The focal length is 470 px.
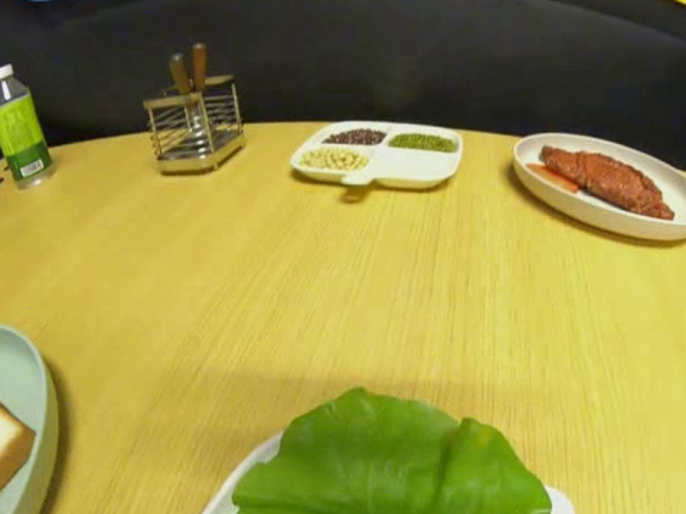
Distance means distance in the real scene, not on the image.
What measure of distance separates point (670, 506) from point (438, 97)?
603mm

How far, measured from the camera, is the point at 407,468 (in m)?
0.15

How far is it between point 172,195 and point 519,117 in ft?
1.51

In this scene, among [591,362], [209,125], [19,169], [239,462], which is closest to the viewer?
[239,462]

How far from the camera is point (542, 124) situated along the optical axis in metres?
0.60

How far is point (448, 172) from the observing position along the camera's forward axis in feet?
1.36

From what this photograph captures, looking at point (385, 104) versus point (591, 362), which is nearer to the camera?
point (591, 362)

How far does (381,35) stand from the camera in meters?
0.57

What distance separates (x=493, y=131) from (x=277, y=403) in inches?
21.77

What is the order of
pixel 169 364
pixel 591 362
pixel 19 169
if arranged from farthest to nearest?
pixel 19 169 → pixel 169 364 → pixel 591 362

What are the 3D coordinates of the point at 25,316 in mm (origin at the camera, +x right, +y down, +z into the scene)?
(-250, 35, 310)

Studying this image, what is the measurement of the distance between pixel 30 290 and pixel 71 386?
153 mm

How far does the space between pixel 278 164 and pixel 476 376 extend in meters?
0.35

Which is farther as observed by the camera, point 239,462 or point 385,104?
point 385,104

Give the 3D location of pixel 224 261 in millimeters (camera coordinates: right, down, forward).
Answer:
(-87, 1, 341)

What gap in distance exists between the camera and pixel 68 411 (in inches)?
8.91

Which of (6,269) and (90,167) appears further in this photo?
(90,167)

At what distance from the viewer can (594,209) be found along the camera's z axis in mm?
332

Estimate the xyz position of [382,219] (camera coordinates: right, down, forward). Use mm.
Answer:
(31, -35, 375)

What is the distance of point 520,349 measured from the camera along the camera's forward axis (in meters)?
0.24

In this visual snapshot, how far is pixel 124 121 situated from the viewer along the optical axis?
0.71 m

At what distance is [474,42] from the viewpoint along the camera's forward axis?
55.3 cm

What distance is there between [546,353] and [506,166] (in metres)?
0.28
